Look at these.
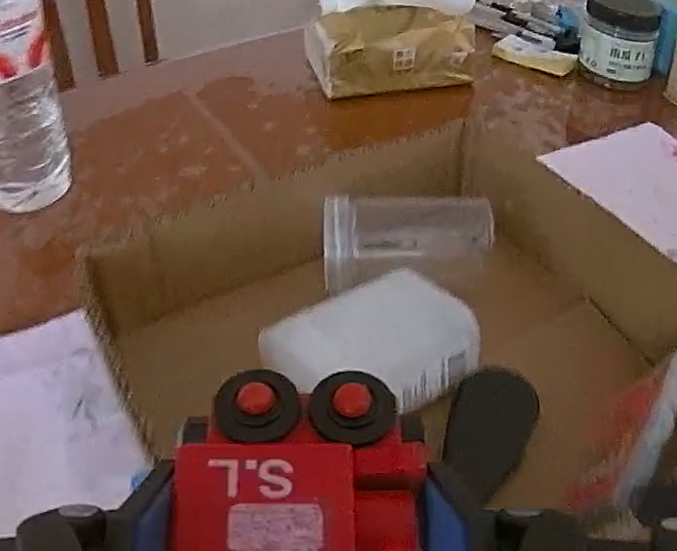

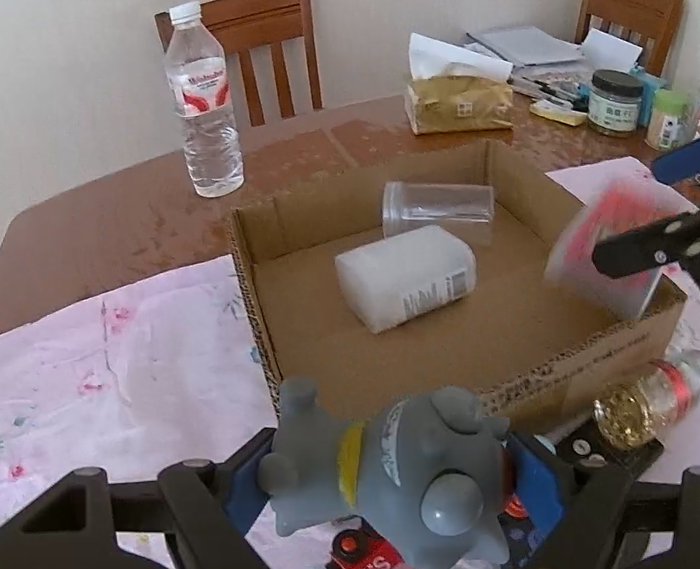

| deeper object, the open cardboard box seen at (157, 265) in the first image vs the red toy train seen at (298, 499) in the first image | the open cardboard box |
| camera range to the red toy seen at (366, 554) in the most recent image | 224 millimeters |
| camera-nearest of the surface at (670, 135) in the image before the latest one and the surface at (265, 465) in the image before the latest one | the surface at (265, 465) in the image before the latest one |
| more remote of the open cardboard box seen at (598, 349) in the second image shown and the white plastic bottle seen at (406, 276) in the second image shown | the white plastic bottle |
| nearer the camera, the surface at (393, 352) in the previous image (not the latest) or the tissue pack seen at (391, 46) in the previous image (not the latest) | the surface at (393, 352) in the previous image (not the latest) |
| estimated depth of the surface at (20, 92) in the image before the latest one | 430 millimeters |
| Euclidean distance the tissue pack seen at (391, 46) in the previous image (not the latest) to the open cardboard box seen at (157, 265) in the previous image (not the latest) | 307 millimeters |
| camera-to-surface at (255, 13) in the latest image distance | 1105 millimeters |
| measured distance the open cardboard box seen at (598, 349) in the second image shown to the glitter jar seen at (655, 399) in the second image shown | 48 millimeters |
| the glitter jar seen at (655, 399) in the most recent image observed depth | 238 millimeters |
